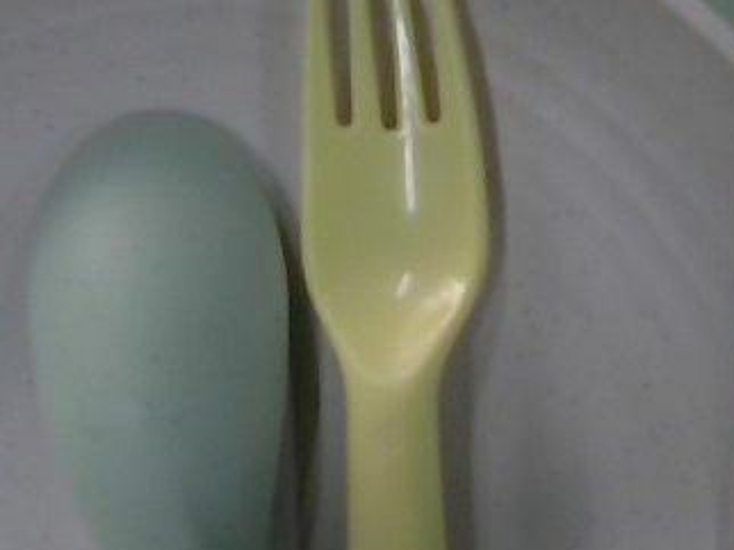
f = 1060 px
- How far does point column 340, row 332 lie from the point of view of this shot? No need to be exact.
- Roughly 145 millimeters
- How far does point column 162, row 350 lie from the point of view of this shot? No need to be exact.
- Roughly 140 millimeters
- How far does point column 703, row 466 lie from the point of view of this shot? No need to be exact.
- Roughly 145 millimeters
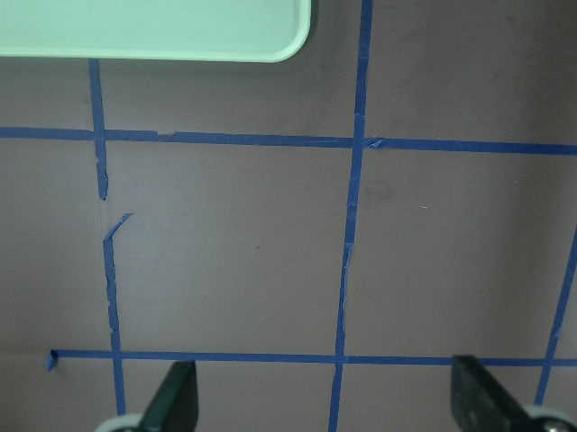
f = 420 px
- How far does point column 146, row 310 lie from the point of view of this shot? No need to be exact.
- Roughly 443 millimeters
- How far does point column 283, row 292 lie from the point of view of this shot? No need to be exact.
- Roughly 440 millimeters
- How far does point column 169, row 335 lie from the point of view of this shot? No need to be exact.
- Roughly 451 millimeters
